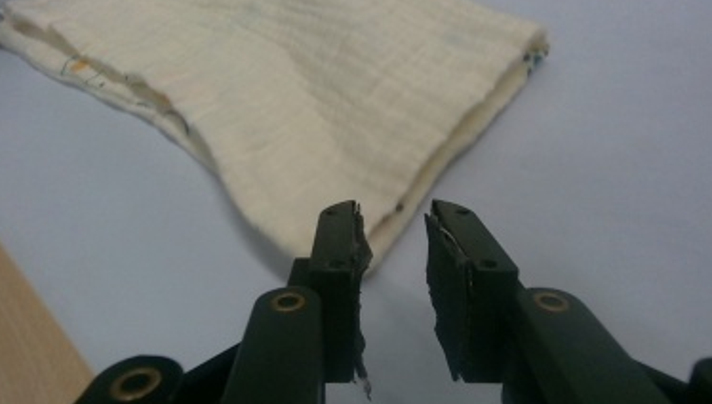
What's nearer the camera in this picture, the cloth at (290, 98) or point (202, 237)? point (202, 237)
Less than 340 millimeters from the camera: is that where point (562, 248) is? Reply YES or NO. YES
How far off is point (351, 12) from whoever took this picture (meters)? 0.220 meters
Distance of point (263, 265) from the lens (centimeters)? 15.2 centimeters
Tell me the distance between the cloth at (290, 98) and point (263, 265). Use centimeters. 8.6 centimeters
